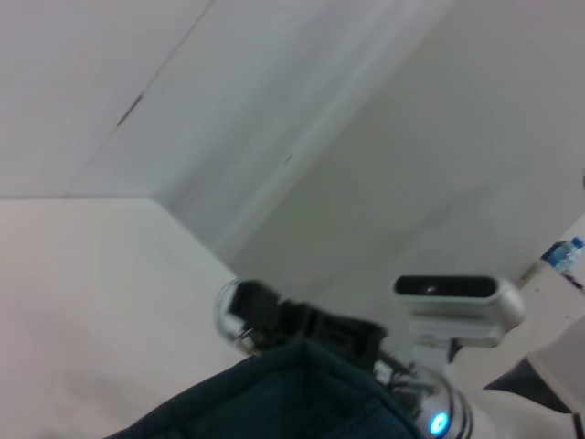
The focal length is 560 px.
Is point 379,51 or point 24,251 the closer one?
point 24,251

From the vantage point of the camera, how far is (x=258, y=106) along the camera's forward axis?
2.822ft

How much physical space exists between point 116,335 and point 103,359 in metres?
0.043

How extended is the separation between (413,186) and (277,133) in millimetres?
650

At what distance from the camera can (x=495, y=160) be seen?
153.5 cm

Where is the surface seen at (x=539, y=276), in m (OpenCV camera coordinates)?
(0.708, 0.153, 1.571)

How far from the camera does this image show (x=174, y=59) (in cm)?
56.6

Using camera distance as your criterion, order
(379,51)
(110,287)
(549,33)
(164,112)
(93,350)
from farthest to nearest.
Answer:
(549,33)
(379,51)
(164,112)
(110,287)
(93,350)

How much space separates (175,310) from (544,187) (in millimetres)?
1253

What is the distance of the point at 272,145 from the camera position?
1.093 metres

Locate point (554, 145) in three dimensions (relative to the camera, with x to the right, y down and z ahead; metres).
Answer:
(0.718, -0.204, 1.508)

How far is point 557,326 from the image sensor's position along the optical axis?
1.581 meters

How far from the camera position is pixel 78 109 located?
1.659ft

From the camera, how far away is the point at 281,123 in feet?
3.328

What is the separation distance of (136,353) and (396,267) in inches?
47.54

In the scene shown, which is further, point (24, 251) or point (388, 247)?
point (388, 247)

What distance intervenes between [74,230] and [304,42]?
0.427 metres

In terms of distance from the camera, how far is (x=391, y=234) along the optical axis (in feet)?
5.261

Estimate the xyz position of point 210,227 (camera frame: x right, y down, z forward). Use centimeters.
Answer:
(-16.3, 1.1, 119.3)

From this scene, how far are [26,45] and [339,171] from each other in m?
1.241

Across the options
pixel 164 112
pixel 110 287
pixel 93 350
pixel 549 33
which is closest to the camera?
pixel 93 350

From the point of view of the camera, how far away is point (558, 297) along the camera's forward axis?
62.05 inches

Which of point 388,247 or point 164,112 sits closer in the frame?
point 164,112
